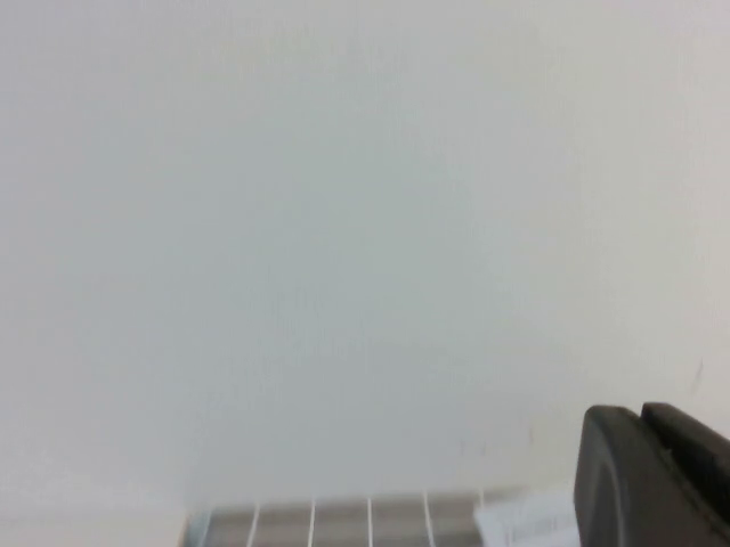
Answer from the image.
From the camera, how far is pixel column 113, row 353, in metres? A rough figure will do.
0.44
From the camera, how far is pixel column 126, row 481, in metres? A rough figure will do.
0.46
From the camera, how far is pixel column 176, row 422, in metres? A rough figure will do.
0.45
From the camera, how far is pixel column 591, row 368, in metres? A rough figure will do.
0.46
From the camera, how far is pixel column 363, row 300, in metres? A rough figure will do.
0.44
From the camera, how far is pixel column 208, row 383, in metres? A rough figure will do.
0.45
